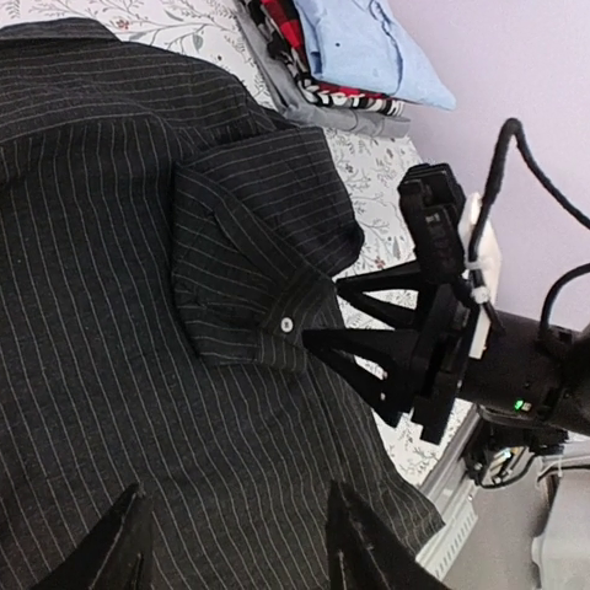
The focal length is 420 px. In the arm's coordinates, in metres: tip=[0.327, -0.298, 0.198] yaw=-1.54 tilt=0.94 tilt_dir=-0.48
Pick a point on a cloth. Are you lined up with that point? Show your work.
Cloth: at (33, 377)
Spot straight below the gripper: (76, 451)
Gap right in the image ~ -0.032 m
Gap up in the image ~ 0.045 m
Image right, in the arm's axes = (cos(yaw), sin(yaw)) = (cos(-1.54), sin(-1.54)) = (0.031, -1.000)
Image up, in the arm's axes = (-sin(yaw), cos(yaw)) = (1.000, 0.031)
Move = gap right * image right + gap up * image up = -0.032 * (0.031, -1.000) + 0.045 * (1.000, 0.031) = (0.044, 0.033) m
Goal = tip + move = (0.327, -0.298) + (0.044, 0.033) = (0.371, -0.265) m
Length of the move = sqrt(0.044**2 + 0.033**2) = 0.055 m
Lined up (within 0.02 m)? 0.055 >= 0.02, so no
